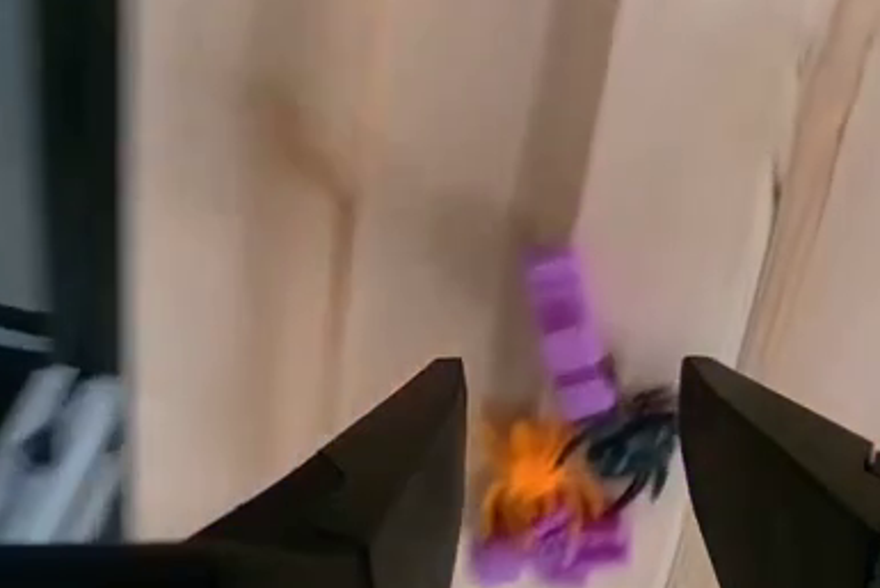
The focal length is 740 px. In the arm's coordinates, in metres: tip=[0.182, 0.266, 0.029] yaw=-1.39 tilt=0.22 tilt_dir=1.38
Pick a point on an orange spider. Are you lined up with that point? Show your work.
Orange spider: pixel (540, 486)
Spot straight below the gripper: (605, 309)
Offset right in the picture ≈ -0.011 m
Offset up in the picture ≈ -0.036 m
Picture right, in the arm's axes = (cos(yaw), sin(yaw)) = (cos(-1.39), sin(-1.39)) = (0.180, -0.984)
Picture up, in the arm's axes = (-sin(yaw), cos(yaw)) = (0.984, 0.180)
Move = offset right · picture right + offset up · picture up = -0.011 · (0.180, -0.984) + (-0.036) · (0.984, 0.180) = (-0.037, 0.004) m
Target = tip + move = (0.182, 0.266) + (-0.037, 0.004) = (0.145, 0.270) m
Length of the move = √((-0.037)² + 0.004²) = 0.037 m
Lined up (within 0.02 m)? 0.037 ≥ 0.02, so no
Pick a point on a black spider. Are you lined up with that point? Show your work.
Black spider: pixel (627, 440)
Spot straight below the gripper: (605, 309)
Offset right in the picture ≈ 0.006 m
Offset up in the picture ≈ -0.025 m
Picture right, in the arm's axes = (cos(yaw), sin(yaw)) = (cos(-1.39), sin(-1.39)) = (0.180, -0.984)
Picture up, in the arm's axes = (-sin(yaw), cos(yaw)) = (0.984, 0.180)
Move = offset right · picture right + offset up · picture up = 0.006 · (0.180, -0.984) + (-0.025) · (0.984, 0.180) = (-0.024, -0.010) m
Target = tip + move = (0.182, 0.266) + (-0.024, -0.010) = (0.158, 0.256) m
Length of the move = √((-0.024)² + (-0.010)²) = 0.026 m
Lined up (within 0.02 m)? 0.026 ≥ 0.02, so no
